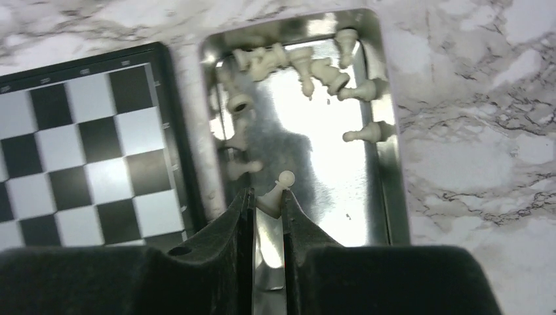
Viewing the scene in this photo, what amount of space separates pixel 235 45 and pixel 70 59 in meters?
0.14

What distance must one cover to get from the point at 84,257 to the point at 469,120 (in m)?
0.26

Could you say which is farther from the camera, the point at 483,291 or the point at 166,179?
the point at 166,179

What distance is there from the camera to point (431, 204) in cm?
22.3

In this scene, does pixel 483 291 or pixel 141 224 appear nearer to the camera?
pixel 483 291

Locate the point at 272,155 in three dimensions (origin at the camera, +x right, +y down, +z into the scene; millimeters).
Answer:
(-6, -3, 223)

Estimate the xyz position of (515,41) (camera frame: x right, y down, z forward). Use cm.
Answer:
(18.0, -8.9, 21.4)

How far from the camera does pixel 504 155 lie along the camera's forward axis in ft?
0.72

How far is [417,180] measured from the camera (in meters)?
0.22

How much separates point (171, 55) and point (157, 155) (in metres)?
0.08

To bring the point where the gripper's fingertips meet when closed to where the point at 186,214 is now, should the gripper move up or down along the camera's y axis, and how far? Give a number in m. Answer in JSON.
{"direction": "down", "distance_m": 0.023}

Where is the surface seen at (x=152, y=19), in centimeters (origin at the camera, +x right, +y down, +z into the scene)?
(-10.1, -11.1, 22.3)

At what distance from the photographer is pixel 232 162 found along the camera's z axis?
0.719 feet

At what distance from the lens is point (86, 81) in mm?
211

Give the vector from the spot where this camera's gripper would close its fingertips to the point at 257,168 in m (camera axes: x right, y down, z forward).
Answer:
(-0.012, -0.012, 0.070)

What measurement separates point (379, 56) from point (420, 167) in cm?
9.5

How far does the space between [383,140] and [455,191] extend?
77mm

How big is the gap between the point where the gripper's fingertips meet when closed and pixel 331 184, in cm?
8.7

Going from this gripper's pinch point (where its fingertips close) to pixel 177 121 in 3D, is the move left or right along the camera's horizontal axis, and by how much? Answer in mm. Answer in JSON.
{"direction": "left", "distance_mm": 71}

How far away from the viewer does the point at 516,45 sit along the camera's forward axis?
0.21 metres

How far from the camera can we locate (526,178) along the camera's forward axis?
0.722 feet

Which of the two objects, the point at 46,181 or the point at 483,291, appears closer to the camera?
the point at 483,291

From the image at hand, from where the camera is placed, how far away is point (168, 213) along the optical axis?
8.45 inches

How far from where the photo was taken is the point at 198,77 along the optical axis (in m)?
0.22

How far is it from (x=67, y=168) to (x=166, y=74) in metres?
0.10
